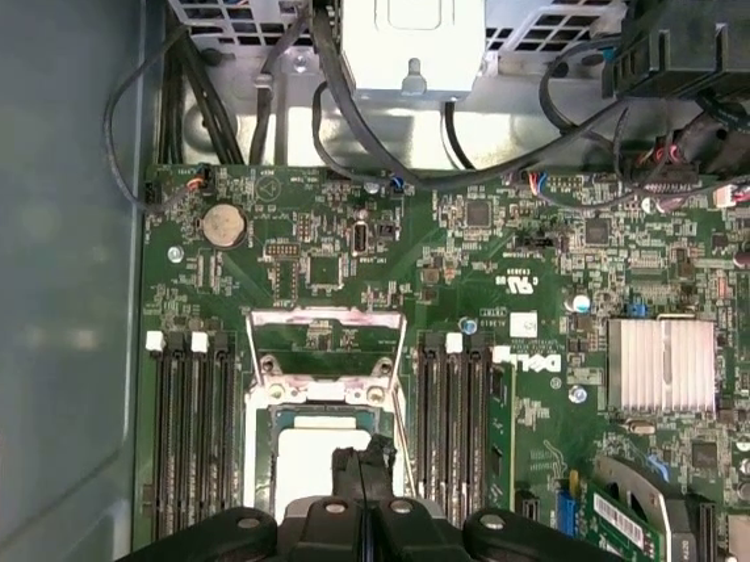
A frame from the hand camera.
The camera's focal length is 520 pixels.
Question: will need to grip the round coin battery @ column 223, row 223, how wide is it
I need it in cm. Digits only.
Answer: 2.2

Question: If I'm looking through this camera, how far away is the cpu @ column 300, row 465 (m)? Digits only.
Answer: 0.240

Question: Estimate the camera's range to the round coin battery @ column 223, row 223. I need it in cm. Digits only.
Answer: 24.9

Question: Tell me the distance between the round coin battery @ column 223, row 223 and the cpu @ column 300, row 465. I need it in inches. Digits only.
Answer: 4.7

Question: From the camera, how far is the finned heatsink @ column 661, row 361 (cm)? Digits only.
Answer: 24.1

